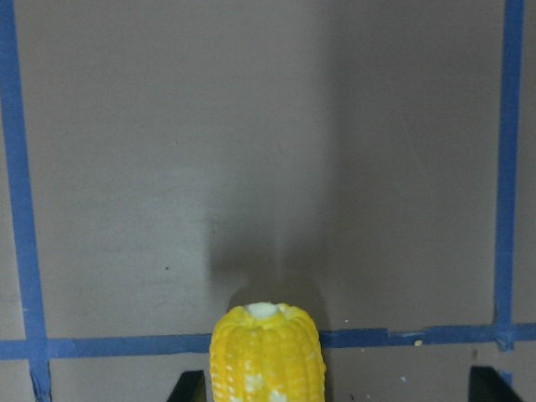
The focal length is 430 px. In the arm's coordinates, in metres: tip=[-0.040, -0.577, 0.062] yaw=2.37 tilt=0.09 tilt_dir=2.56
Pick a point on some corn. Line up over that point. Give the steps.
Corn: pixel (267, 367)
Spot straight below the gripper: (323, 348)
Offset right in the picture: about -0.025 m
Offset up in the picture: about -0.002 m
Picture right, in the arm's axes = (cos(yaw), sin(yaw)) = (cos(2.37), sin(2.37)) = (-0.717, 0.697)
Picture up, in the arm's axes = (-sin(yaw), cos(yaw)) = (-0.697, -0.717)
Move = offset right * picture right + offset up * picture up = -0.025 * (-0.717, 0.697) + (-0.002) * (-0.697, -0.717) = (0.019, -0.016) m
Target = tip + move = (-0.040, -0.577) + (0.019, -0.016) = (-0.021, -0.593) m
Length of the move = sqrt(0.019^2 + (-0.016)^2) = 0.025 m
Lined up already (within 0.02 m)? 0.025 >= 0.02, so no
